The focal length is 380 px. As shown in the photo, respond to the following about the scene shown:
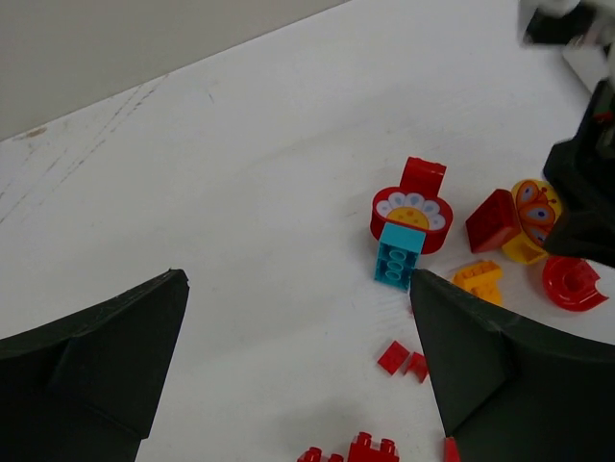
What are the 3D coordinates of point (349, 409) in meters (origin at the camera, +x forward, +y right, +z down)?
(0.304, 0.032, 0.140)

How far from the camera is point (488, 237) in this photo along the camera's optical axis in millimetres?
301

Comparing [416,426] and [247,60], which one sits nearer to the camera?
[416,426]

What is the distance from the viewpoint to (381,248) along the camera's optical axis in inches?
11.49

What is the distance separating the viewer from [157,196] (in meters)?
0.411

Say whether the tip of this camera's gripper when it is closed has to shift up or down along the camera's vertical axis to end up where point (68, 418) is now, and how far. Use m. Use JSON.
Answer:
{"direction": "down", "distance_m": 0.023}

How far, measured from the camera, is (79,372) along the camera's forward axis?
8.3cm

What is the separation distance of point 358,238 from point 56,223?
1.124 feet

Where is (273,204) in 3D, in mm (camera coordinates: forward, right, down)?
(381, -37, -32)

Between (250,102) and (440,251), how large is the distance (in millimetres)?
268

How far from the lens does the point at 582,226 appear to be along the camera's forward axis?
22.0 cm

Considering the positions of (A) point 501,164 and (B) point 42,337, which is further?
(A) point 501,164

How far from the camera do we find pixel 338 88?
417mm

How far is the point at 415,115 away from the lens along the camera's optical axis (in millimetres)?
387

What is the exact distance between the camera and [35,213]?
0.434 m

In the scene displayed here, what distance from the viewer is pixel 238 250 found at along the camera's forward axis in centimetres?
37.0

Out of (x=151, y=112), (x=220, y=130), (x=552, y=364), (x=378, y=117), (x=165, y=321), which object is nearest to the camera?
(x=552, y=364)

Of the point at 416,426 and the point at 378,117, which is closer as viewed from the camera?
the point at 416,426

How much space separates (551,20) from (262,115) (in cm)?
30.7

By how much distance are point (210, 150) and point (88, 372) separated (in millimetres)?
361

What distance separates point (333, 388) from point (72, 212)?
34.8 cm

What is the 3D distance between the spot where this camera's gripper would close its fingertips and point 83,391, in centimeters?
8.2

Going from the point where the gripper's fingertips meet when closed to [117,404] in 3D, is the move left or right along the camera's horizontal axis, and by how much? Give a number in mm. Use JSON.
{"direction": "left", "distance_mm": 46}

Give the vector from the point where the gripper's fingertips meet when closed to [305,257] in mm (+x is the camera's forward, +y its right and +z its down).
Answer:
(206, 1, 4)

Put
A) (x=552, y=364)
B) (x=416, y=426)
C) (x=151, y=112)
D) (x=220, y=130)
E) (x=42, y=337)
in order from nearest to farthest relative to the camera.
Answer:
(x=552, y=364)
(x=42, y=337)
(x=416, y=426)
(x=220, y=130)
(x=151, y=112)

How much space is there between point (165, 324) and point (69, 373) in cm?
5.2

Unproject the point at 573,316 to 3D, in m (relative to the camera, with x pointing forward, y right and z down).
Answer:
(0.298, 0.210, 0.064)
